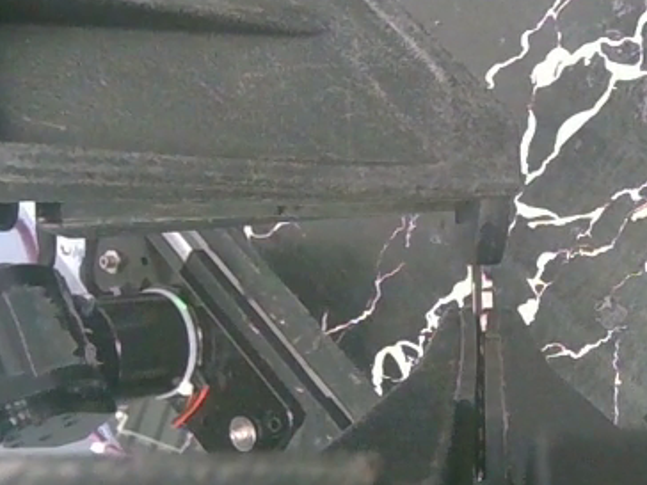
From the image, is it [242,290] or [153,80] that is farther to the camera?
[242,290]

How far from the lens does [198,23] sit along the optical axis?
0.11 metres

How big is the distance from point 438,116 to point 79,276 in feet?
1.58

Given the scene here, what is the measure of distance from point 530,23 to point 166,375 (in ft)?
0.92

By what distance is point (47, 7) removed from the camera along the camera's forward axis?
0.10 meters

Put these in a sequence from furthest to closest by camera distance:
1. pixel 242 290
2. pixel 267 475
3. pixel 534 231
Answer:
1. pixel 242 290
2. pixel 534 231
3. pixel 267 475

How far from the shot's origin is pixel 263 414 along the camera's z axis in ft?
1.49

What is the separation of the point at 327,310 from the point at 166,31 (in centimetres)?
32.4

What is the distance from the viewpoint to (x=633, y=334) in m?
0.31

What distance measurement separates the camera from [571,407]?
8.9cm

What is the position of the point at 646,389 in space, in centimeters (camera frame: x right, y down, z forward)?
(13.5, 6.3, 30.6)

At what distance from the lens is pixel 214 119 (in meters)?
0.11

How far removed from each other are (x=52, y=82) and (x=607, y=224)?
0.26m

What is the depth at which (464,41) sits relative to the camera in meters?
0.36

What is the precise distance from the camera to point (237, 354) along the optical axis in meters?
0.47

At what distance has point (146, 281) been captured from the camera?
1.696 ft

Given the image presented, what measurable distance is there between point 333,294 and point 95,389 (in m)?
0.12

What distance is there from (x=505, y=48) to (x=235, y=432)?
26.8 cm

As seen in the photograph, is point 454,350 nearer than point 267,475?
No

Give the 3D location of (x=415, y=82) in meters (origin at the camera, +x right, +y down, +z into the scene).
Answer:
(0.013, -0.023, 0.111)

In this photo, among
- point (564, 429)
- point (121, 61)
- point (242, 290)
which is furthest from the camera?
point (242, 290)

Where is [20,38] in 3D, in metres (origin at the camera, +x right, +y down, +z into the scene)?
(-0.036, -0.025, 0.104)
